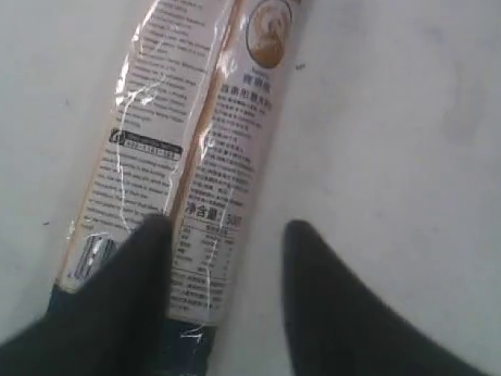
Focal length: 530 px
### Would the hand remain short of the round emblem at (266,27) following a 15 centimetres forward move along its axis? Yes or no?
Yes.

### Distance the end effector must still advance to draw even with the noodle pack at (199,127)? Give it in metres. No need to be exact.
0.17 metres ahead.

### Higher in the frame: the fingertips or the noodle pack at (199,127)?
In the frame, the noodle pack at (199,127) appears higher than the fingertips.

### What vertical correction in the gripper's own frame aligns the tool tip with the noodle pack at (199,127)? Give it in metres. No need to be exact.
Move the gripper 0.04 metres down.

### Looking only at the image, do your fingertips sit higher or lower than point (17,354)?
In the image, the fingertips appear higher than point (17,354).

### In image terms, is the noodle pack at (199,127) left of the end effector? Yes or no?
Yes.

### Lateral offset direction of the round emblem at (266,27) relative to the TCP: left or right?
From what I can see, right.

